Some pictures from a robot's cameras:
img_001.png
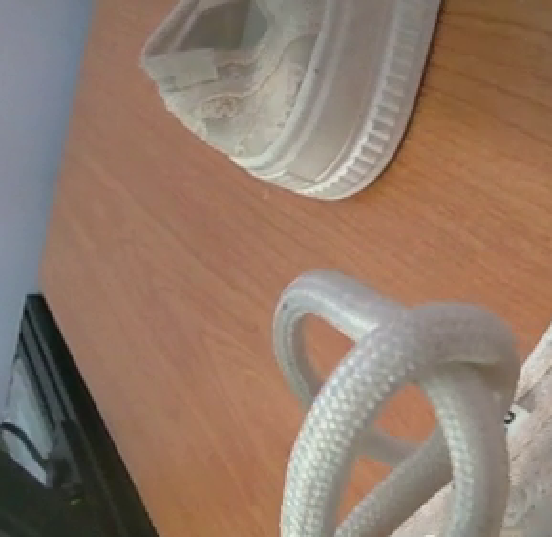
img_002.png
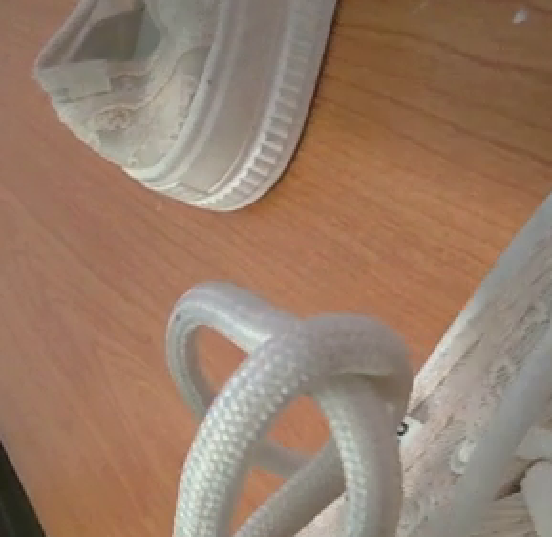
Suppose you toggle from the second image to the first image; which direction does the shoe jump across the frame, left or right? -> Right
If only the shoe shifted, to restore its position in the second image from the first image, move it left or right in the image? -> Left
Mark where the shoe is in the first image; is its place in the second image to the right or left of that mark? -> Left
